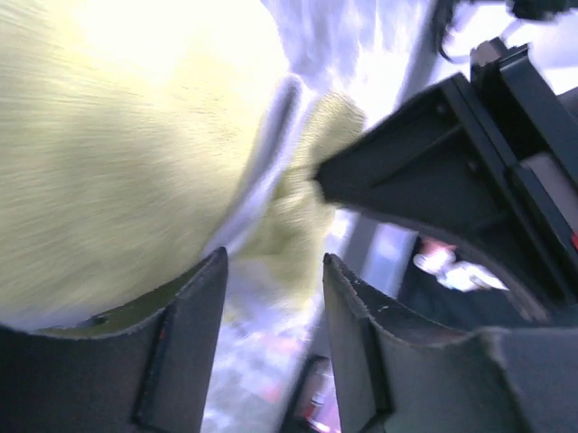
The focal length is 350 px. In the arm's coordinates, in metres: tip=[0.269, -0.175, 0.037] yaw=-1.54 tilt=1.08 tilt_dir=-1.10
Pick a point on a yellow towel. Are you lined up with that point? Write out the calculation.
Yellow towel: at (135, 99)
Where the gripper would land if lowered straight down: (222, 242)
Offset right in the picture ≈ -0.031 m
Offset up in the picture ≈ 0.067 m
Picture right, in the arm's axes = (cos(yaw), sin(yaw)) = (cos(-1.54), sin(-1.54)) = (0.031, -1.000)
Picture up, in the arm's axes = (-sin(yaw), cos(yaw)) = (1.000, 0.031)
Move = offset right × picture right + offset up × picture up = -0.031 × (0.031, -1.000) + 0.067 × (1.000, 0.031) = (0.066, 0.033) m
New position = tip + move = (0.269, -0.175) + (0.066, 0.033) = (0.335, -0.142) m
Length of the move = √(0.066² + 0.033²) = 0.074 m
Lined up (within 0.02 m)? 0.074 ≥ 0.02, so no
